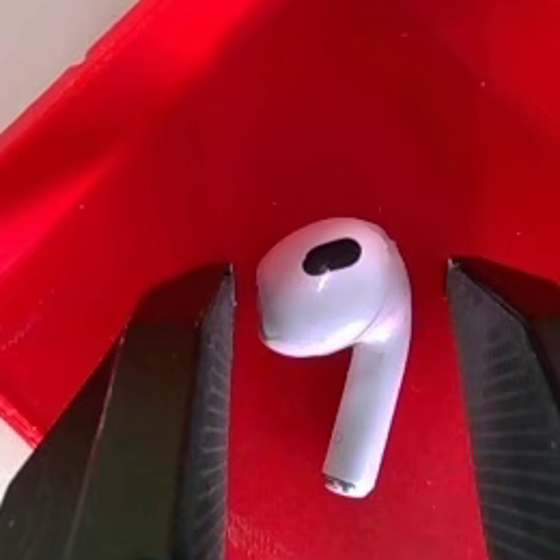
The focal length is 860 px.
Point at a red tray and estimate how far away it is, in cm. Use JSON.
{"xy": [369, 52], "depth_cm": 11.6}
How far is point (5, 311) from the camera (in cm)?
10.8
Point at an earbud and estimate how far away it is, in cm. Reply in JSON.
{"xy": [332, 283], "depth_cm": 10.0}
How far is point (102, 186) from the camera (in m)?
0.11
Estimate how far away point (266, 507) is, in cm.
10.8
